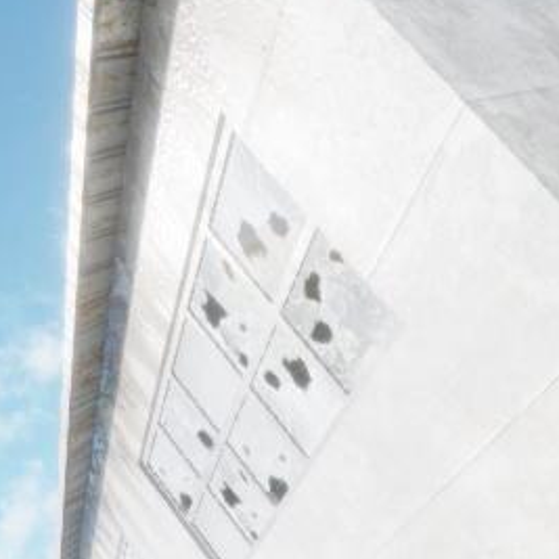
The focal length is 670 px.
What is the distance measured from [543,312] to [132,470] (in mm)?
7297

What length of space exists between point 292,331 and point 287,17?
89.1 inches

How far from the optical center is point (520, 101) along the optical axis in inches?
151

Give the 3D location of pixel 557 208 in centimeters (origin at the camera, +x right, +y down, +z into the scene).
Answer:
(141, -36, 331)

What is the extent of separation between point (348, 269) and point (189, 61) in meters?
7.66

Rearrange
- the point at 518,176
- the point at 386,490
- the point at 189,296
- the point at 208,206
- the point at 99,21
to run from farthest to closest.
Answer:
the point at 189,296
the point at 208,206
the point at 99,21
the point at 386,490
the point at 518,176

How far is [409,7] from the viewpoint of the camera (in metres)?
4.10

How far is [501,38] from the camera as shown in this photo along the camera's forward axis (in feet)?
14.0

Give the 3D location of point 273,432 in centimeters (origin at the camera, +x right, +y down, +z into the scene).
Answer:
(-13, 407, 1766)

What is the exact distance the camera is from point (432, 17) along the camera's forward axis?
13.5ft

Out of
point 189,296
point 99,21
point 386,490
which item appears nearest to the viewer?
point 386,490

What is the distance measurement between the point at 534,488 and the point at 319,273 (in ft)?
26.7

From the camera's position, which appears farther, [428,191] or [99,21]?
[99,21]

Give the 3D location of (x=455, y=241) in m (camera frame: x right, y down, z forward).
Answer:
(1.03, -0.21, 3.90)

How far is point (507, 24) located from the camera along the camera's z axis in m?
4.45

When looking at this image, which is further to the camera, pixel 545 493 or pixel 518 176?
pixel 545 493

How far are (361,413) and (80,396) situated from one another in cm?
512

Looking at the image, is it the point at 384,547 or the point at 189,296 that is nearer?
the point at 384,547

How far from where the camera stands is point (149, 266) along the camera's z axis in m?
7.03

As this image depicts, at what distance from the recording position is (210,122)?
18.0 ft

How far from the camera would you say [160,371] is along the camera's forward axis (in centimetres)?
772

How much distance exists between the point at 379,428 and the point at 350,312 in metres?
9.93

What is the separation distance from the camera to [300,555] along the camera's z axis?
261 inches
